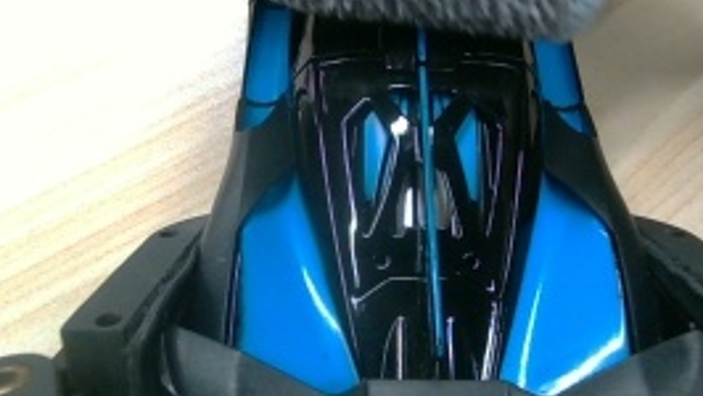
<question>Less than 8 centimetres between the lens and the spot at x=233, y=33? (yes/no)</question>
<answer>No</answer>
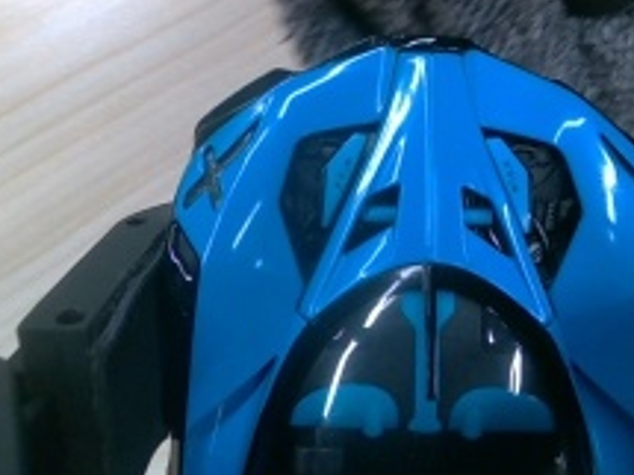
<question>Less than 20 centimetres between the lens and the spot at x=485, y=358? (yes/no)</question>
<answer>Yes</answer>
